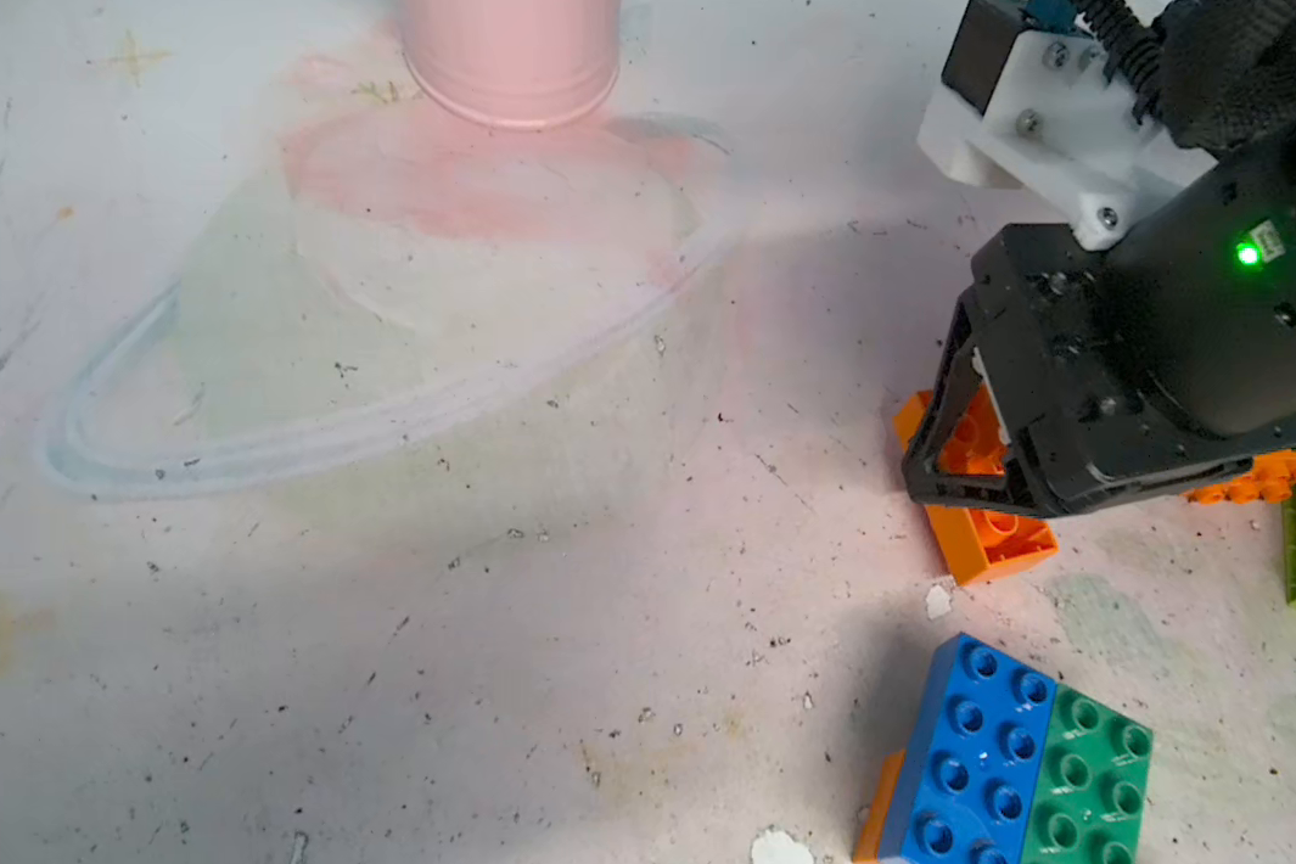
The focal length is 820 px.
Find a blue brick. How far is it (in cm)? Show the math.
Location: (972, 755)
Endpoints: (904, 757), (1035, 790)
Span in pixels = √((1035 − 904)² + (790 − 757)²) = 135 px
Physical span ≈ 3.7 cm
Distance = focal length × physical span / span in pixels = 820 × 3.7 / 135 = 22.5 cm
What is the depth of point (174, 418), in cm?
27.0
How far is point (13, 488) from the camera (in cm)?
25.2
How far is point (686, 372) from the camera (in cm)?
31.2
